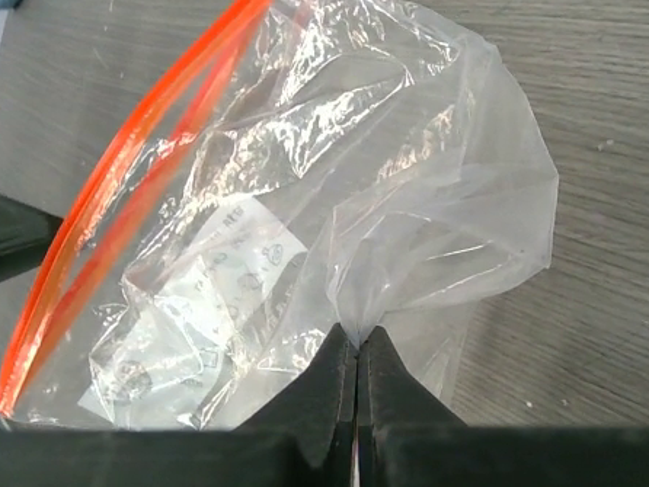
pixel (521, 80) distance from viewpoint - 19.6 centimetres.
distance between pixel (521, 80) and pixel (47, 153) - 41.7 centimetres.
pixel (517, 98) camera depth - 19.5 centimetres.
